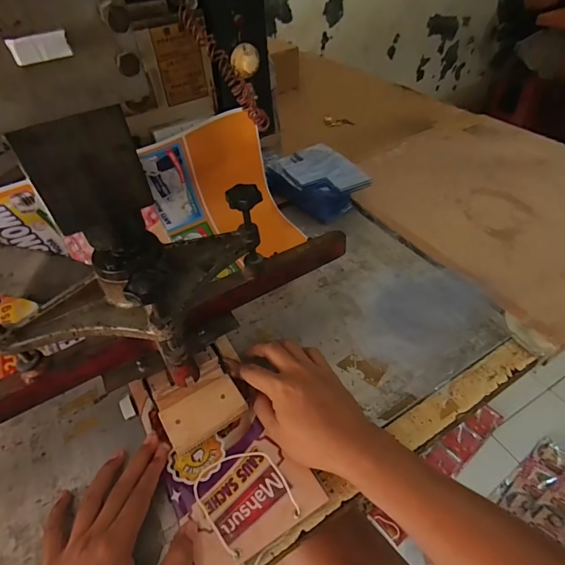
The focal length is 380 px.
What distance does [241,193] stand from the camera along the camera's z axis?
1.234ft

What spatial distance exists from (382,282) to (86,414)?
0.403 metres

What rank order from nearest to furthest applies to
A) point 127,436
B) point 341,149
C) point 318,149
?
point 127,436 → point 318,149 → point 341,149

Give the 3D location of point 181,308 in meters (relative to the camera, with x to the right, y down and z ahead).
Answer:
(-0.090, 0.023, 0.342)

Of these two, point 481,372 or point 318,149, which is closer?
point 481,372

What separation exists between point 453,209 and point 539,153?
28.0 cm

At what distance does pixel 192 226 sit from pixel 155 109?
0.186m

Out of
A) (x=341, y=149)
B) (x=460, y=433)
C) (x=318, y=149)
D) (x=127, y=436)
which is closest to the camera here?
(x=127, y=436)

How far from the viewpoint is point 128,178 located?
0.279 meters

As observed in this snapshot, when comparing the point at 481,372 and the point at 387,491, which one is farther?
the point at 481,372

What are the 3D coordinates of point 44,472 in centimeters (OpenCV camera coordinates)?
(-23.9, 19.1, 38.6)

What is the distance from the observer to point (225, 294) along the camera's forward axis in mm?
430

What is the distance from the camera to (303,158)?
72.2cm

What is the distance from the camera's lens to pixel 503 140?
0.818 m

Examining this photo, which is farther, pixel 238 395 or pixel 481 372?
pixel 481 372

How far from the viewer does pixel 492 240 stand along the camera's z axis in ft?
1.896

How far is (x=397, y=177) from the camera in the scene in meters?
0.731

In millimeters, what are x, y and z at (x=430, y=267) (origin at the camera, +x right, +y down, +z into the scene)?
(211, -22, 546)

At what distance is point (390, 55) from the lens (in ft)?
6.797

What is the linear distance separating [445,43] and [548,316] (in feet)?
7.540

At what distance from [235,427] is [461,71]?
276.8cm

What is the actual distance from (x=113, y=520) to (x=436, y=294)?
1.424 feet

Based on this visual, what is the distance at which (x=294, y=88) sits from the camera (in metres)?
1.086
